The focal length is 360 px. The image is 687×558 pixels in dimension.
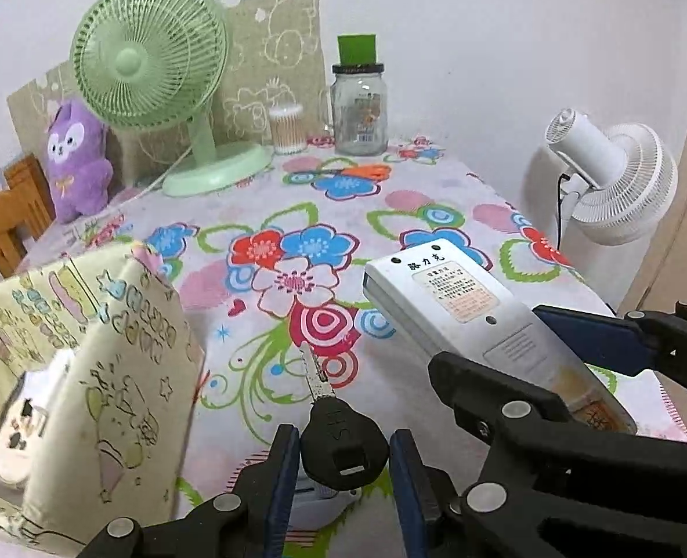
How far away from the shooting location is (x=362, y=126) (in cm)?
48.5

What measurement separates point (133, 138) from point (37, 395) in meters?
0.511

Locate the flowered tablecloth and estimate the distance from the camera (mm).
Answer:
[279, 287], 278 mm

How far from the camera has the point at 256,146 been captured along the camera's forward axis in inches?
21.17

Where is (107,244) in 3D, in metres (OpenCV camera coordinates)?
(-0.305, -0.059, 0.392)

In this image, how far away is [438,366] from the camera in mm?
114

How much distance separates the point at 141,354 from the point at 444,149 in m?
0.532

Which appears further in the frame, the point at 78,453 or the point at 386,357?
the point at 386,357

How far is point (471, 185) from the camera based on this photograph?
1.405 feet

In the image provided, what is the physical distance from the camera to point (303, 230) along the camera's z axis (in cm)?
35.2

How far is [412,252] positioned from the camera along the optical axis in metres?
0.154

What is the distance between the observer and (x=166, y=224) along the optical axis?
15.93 inches

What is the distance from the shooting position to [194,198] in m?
0.453

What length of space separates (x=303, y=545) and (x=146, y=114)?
466 mm

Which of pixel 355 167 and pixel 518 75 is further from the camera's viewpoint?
pixel 518 75

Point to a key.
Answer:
(343, 447)

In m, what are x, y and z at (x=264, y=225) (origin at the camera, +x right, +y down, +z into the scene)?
(-0.082, -0.058, 0.368)

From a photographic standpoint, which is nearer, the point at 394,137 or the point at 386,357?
the point at 386,357

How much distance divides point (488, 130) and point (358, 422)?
724 millimetres
